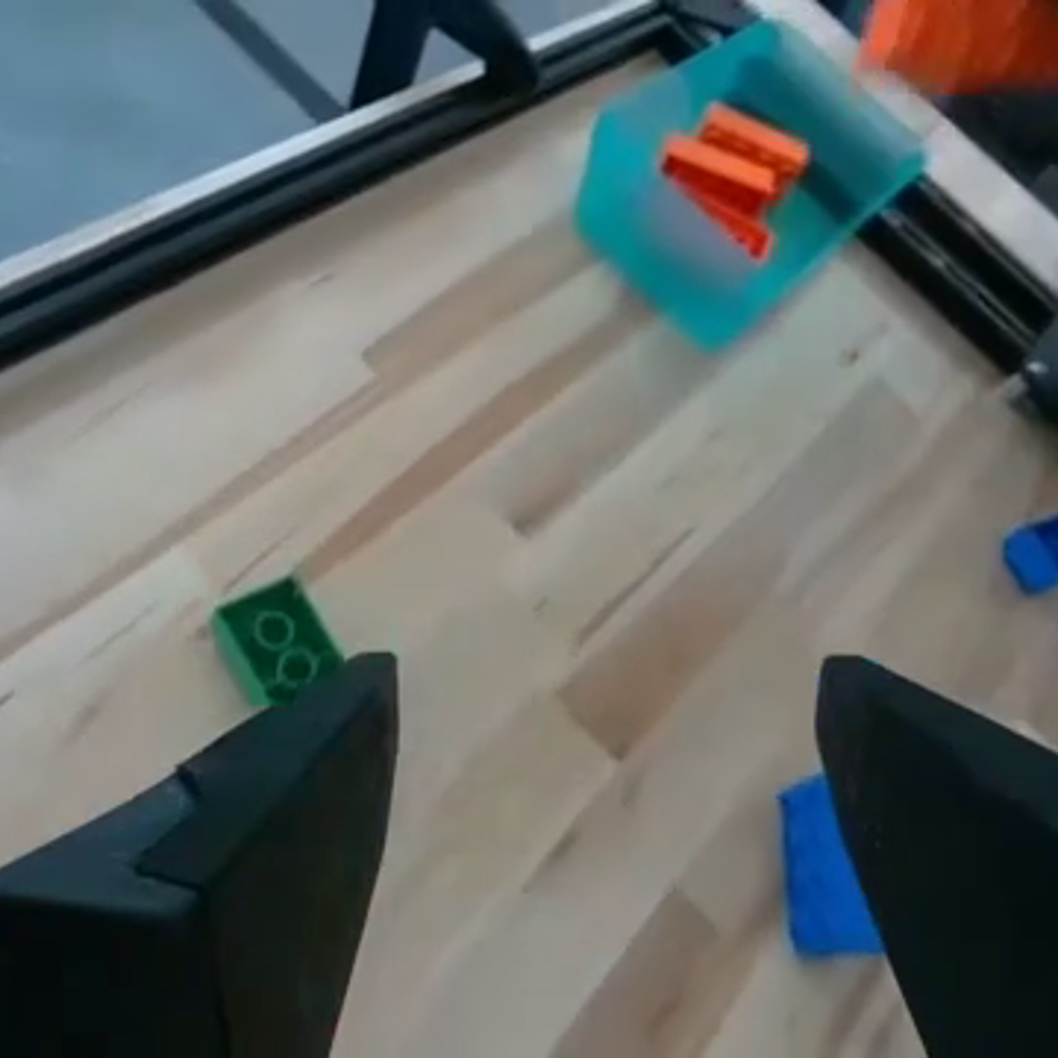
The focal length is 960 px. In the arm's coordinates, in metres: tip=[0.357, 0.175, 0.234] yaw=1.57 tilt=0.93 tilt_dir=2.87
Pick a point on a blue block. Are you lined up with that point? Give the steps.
Blue block: pixel (830, 915)
Going straight down, the gripper lands at: (326, 958)
Offset right in the image ≈ 0.177 m
Offset up in the image ≈ 0.017 m
Image right, in the arm's axes = (cos(yaw), sin(yaw)) = (cos(1.57), sin(1.57)) = (0.001, 1.000)
Image up, in the arm's axes = (-sin(yaw), cos(yaw)) = (-1.000, 0.001)
Move = offset right * image right + offset up * image up = 0.177 * (0.001, 1.000) + 0.017 * (-1.000, 0.001) = (-0.017, 0.177) m
New position = tip + move = (0.357, 0.175) + (-0.017, 0.177) = (0.340, 0.352) m
Distance to move = sqrt((-0.017)^2 + 0.177^2) = 0.178 m
Lined up (within 0.02 m)? 0.178 >= 0.02, so no
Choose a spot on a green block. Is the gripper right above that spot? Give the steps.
Green block: pixel (274, 642)
Going straight down, the gripper lands at: (326, 958)
Offset right in the image ≈ -0.031 m
Offset up in the image ≈ 0.100 m
Image right, in the arm's axes = (cos(yaw), sin(yaw)) = (cos(1.57), sin(1.57)) = (0.001, 1.000)
Image up, in the arm's axes = (-sin(yaw), cos(yaw)) = (-1.000, 0.001)
Move = offset right * image right + offset up * image up = -0.031 * (0.001, 1.000) + 0.100 * (-1.000, 0.001) = (-0.100, -0.031) m
New position = tip + move = (0.357, 0.175) + (-0.100, -0.031) = (0.257, 0.144) m
Distance to move = sqrt((-0.100)^2 + (-0.031)^2) = 0.105 m
Lined up (within 0.02 m)? 0.105 >= 0.02, so no
